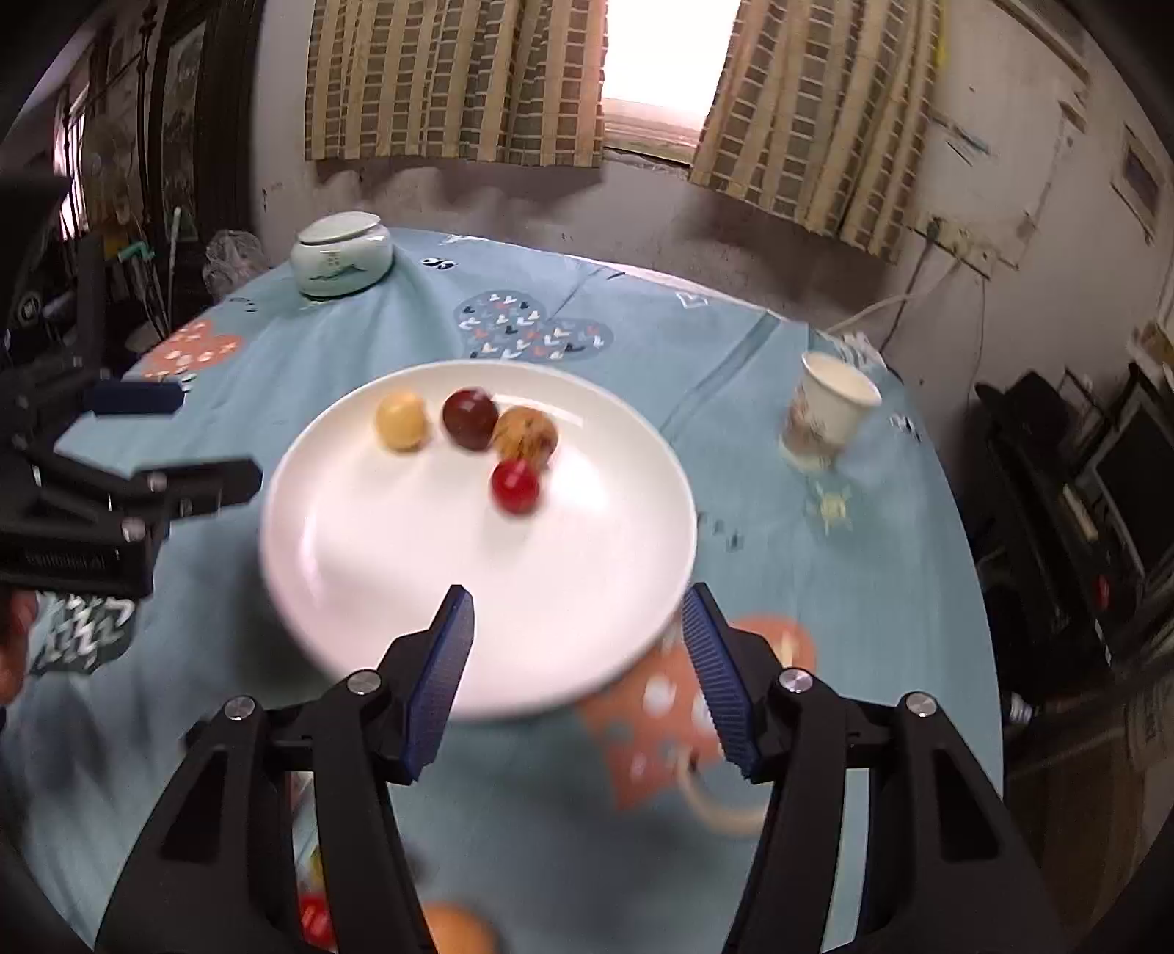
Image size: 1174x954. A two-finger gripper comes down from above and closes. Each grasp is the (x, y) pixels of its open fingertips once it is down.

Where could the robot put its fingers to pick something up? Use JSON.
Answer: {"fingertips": [[783, 379], [876, 429]]}

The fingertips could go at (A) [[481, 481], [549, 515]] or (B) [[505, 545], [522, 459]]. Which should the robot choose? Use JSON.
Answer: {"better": "A", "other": "blocked"}

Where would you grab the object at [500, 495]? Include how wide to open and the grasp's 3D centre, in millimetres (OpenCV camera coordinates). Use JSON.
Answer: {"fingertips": [[481, 490], [550, 501]], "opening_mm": 43, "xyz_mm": [-41, 10, 277]}

